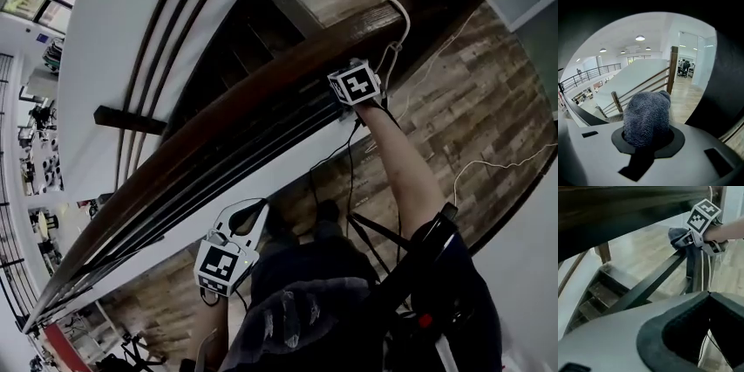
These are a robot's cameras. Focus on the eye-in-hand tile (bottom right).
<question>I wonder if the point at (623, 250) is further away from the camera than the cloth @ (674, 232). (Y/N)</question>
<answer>Y</answer>
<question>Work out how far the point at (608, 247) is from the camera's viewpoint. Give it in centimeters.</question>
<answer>175 cm</answer>
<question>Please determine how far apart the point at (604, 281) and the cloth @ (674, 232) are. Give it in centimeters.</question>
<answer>150 cm</answer>
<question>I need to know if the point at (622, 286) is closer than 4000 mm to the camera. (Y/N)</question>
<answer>Y</answer>
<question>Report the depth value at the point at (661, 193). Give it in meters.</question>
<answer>0.21 m</answer>
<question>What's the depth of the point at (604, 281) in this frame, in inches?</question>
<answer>69 in</answer>
